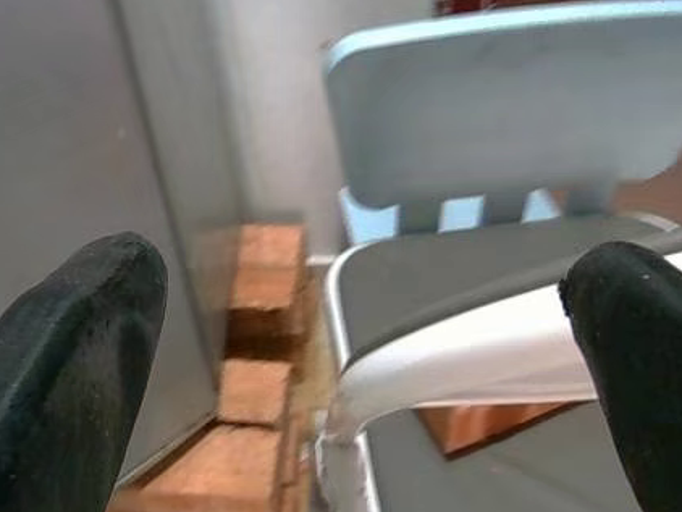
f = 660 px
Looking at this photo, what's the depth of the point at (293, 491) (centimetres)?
81.8 cm
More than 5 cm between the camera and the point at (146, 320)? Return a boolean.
true
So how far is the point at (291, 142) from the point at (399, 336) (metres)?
0.810 m
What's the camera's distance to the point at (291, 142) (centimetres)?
99.7 cm
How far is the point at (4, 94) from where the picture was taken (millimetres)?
434 mm
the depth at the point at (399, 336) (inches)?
8.6 in
